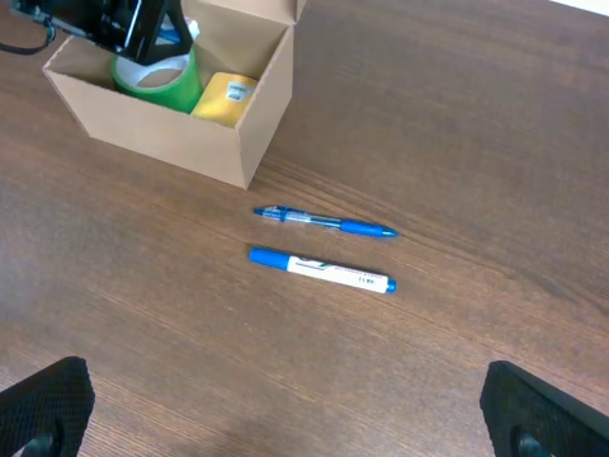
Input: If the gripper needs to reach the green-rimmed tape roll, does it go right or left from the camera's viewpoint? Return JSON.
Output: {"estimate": "left"}
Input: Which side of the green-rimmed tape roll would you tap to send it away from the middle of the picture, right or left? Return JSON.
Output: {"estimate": "right"}
